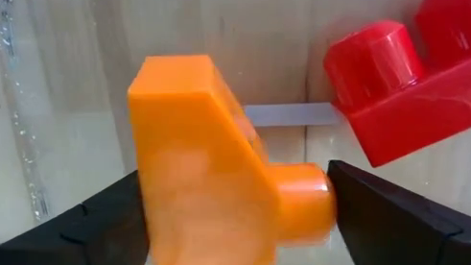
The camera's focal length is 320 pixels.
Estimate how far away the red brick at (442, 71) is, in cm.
10.2
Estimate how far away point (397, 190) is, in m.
0.082
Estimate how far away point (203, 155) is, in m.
0.076
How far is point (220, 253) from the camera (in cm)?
8.9
